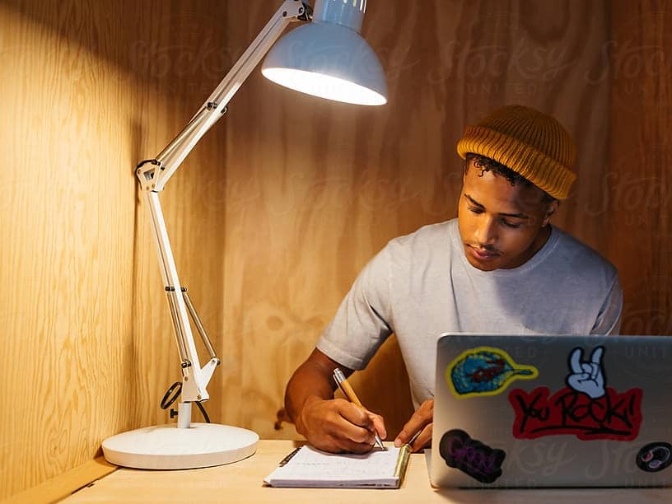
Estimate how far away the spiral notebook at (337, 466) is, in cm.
121.1
